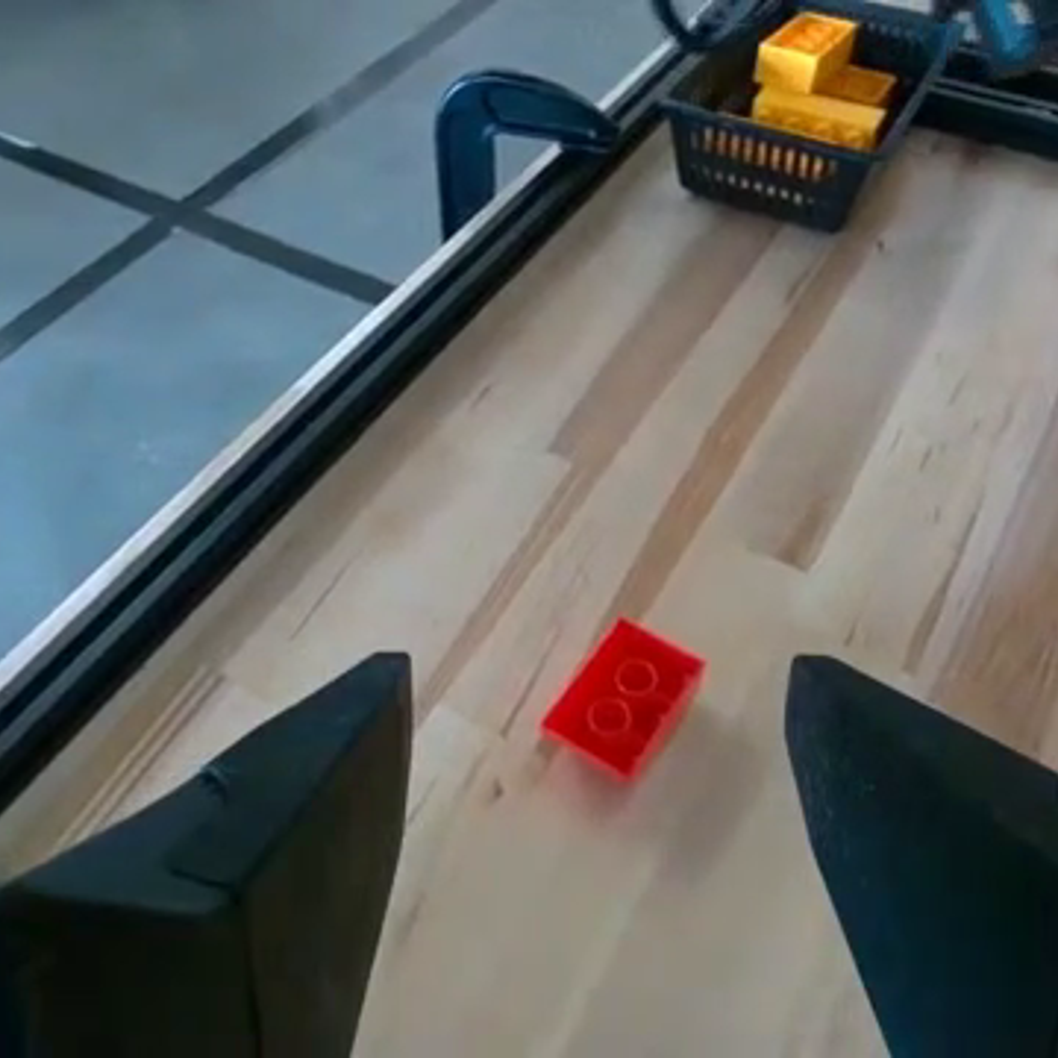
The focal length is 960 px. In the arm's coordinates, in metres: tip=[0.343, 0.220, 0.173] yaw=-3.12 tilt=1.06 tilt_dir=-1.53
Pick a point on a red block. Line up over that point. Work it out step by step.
Red block: at (612, 718)
Where the gripper would land: below the picture
Error right in the picture ≈ 0.009 m
Error up in the picture ≈ 0.091 m
Picture right, in the arm's axes = (cos(yaw), sin(yaw)) = (cos(-3.12), sin(-3.12)) = (-1.000, -0.022)
Picture up, in the arm's axes = (-sin(yaw), cos(yaw)) = (0.022, -1.000)
Move = error right · picture right + error up · picture up = 0.009 · (-1.000, -0.022) + 0.091 · (0.022, -1.000) = (-0.007, -0.091) m
Target = tip + move = (0.343, 0.220) + (-0.007, -0.091) = (0.336, 0.129) m
Distance to move = √((-0.007)² + (-0.091)²) = 0.091 m
Lined up to begin with (within 0.02 m)? 0.091 ≥ 0.02, so no
